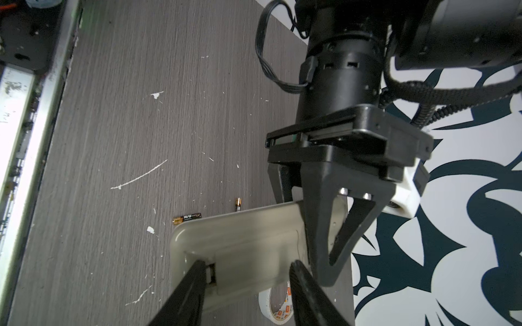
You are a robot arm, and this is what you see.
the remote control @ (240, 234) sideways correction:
left: 0.4 cm
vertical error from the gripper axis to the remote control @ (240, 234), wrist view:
up: 0.6 cm
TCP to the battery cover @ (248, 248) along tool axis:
1.3 cm
